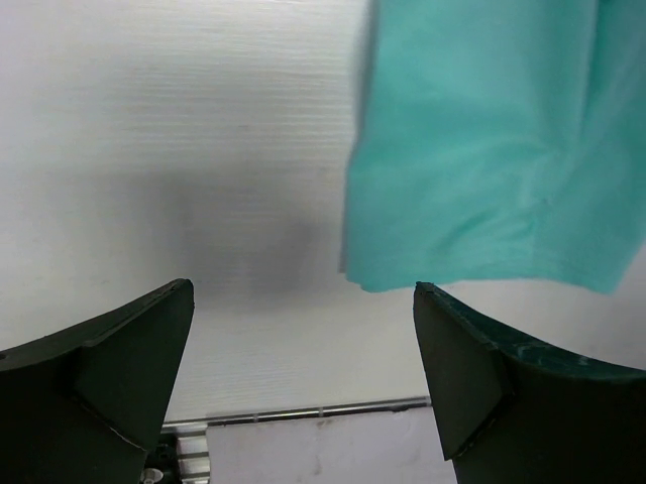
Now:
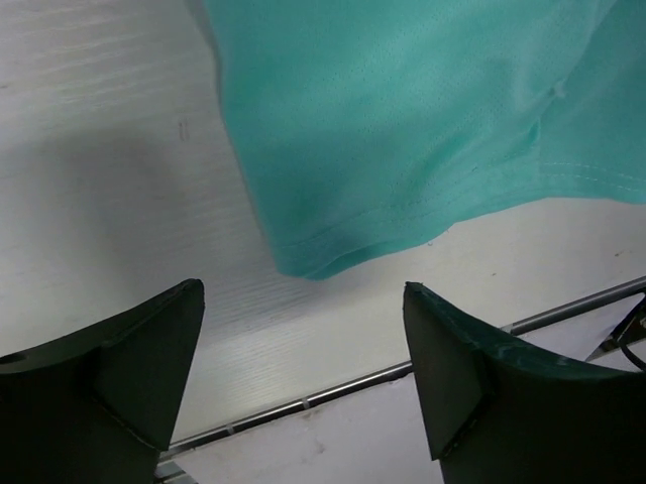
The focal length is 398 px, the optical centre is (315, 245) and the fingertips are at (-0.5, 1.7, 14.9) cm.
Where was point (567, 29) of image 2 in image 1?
[555, 166]
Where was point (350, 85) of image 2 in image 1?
[424, 169]
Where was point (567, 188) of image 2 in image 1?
[552, 271]
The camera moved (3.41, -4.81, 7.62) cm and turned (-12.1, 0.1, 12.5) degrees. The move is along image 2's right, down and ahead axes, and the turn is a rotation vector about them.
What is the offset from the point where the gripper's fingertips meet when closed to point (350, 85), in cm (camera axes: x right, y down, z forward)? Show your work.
In image 1: (424, 169)
Lens distortion: small
Without the rotation = (424, 169) rotated by (12.1, -0.1, -12.5) degrees = (401, 53)
Shift in x = 401 - 350 = 51 px
Pixels from centre = 401 - 315 = 86 px
Depth = (focal length × move right - pixels from centre × move ahead) / shift = (398 × 3.41 - 86 × 7.62) / 51 = (1357.18 - 655.32) / 51 = 701.86 / 51 = 13.8 cm
Right of the camera = (x - centre x) × depth / focal length = (350 - 315) × 13.8 / 398 = 1.2 cm
Down from the camera = (y - centre y) × depth / focal length = (85 - 245) × 13.8 / 398 = -5.5 cm
Offset = (right, down, depth) - fingertips = (1.2, -5.5, 13.8) - (-0.5, 1.7, 14.9) = (1.7, -7.2, -1.1) cm
Would the fingertips close on that exact spot? no
